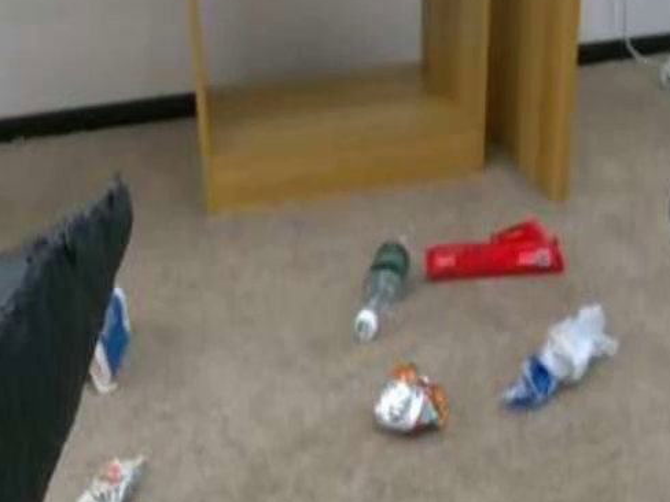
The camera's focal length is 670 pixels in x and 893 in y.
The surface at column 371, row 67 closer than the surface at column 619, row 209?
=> no
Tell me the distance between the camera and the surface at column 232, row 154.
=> Roughly 1.31 m from the viewpoint.
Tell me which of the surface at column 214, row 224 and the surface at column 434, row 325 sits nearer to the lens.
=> The surface at column 434, row 325 is closest.
